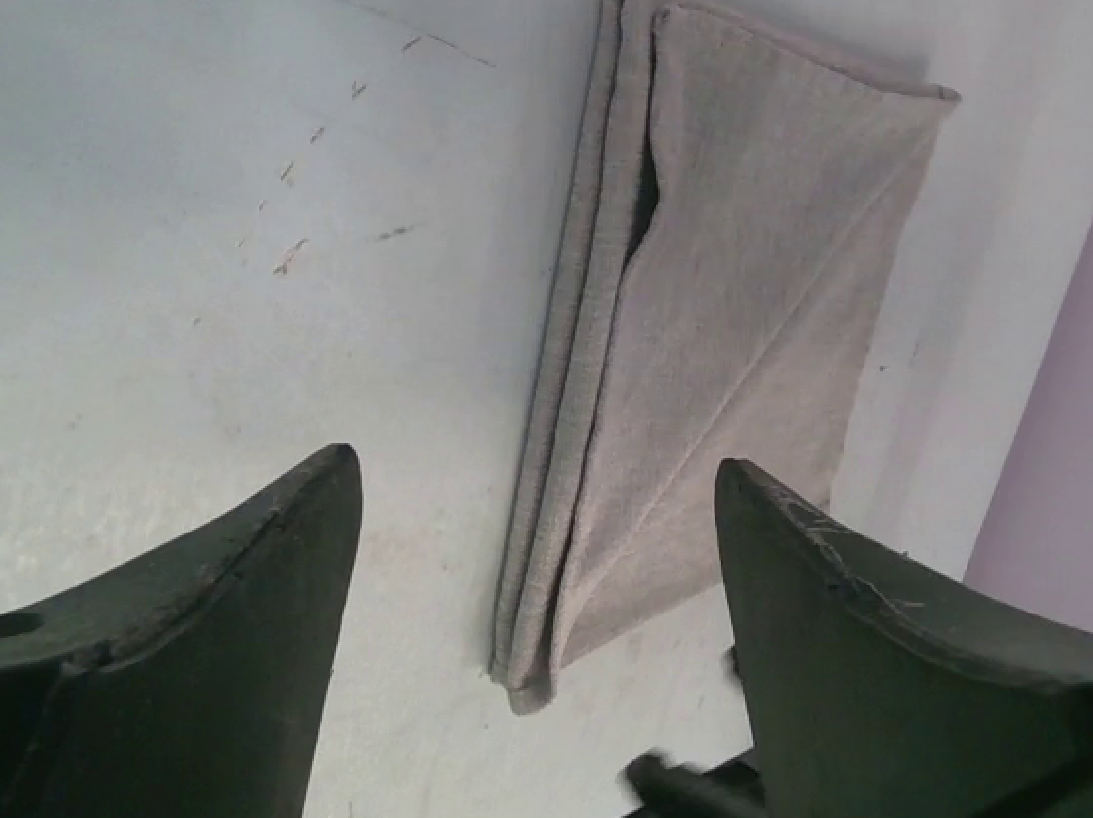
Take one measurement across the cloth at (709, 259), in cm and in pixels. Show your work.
Actual span ≈ 25.4 cm
Edges: (581, 655), (783, 33)
Apparent span = √((783 − 581)² + (655 − 33)²) = 654 px
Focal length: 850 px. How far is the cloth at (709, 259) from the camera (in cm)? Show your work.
Depth = focal length × actual span ÷ apparent span = 850 × 25.4 ÷ 654 = 33.0 cm
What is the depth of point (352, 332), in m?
0.23
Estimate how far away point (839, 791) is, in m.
0.09
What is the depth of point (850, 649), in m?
0.08
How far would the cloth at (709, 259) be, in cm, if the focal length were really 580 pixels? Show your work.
Depth = focal length × actual span ÷ apparent span = 580 × 25.4 ÷ 654 = 22.5 cm
